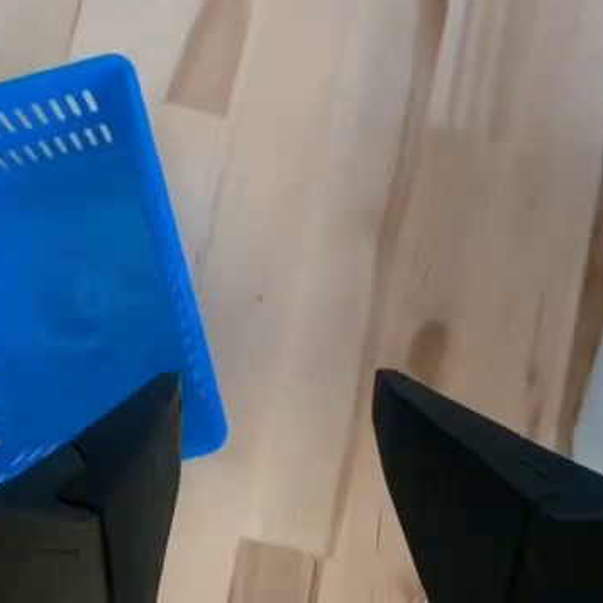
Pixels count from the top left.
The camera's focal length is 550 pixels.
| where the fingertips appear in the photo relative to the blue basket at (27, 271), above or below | Below. |
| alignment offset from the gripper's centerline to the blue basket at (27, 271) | Left: 108 millimeters, down: 23 millimeters. |
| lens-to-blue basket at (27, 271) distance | 262 millimeters. |
